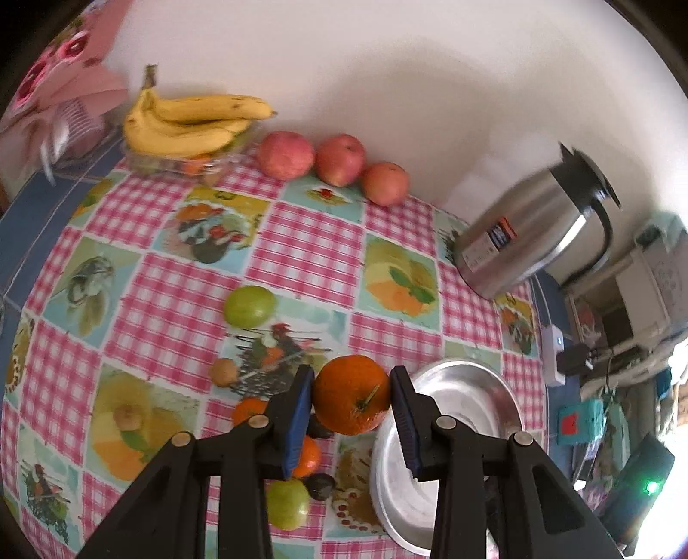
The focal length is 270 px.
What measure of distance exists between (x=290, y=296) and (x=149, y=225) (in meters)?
0.201

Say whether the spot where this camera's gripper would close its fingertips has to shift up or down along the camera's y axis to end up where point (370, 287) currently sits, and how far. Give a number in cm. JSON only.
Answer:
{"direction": "up", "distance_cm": 5.3}

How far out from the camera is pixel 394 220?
38.9 cm

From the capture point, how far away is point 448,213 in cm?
45.9

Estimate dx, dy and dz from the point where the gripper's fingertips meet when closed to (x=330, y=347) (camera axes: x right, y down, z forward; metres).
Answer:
(-0.019, 0.011, 0.138)

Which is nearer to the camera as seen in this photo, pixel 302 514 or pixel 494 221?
pixel 302 514

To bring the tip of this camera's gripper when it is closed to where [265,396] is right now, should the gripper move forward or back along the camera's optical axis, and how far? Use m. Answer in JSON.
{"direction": "forward", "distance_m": 0.095}

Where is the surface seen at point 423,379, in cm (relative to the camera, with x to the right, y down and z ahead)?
(7.7, 7.9, 25.6)

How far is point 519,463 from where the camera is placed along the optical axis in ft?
0.183

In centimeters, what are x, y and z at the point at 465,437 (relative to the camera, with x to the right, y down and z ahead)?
(3.6, 4.2, 6.9)

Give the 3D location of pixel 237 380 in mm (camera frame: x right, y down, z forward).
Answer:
(-103, 72, 222)

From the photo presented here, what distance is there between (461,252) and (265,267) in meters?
0.296

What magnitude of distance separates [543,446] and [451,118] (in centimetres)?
55.8

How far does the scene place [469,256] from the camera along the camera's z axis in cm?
37.1

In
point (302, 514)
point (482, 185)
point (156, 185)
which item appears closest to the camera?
point (302, 514)

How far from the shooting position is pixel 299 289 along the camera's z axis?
0.282 metres

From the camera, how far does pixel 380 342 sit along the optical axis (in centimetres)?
29.1

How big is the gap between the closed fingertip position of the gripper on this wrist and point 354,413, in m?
0.028

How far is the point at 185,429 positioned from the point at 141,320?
0.377 ft

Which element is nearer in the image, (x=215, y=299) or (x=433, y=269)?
(x=215, y=299)

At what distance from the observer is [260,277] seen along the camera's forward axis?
27.2cm

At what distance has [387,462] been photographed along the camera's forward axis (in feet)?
0.758

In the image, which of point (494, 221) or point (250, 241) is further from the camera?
point (494, 221)

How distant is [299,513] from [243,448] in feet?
0.506

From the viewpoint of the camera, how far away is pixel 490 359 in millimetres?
341

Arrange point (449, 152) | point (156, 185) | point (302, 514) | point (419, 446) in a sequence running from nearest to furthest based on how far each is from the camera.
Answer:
point (419, 446) → point (302, 514) → point (156, 185) → point (449, 152)
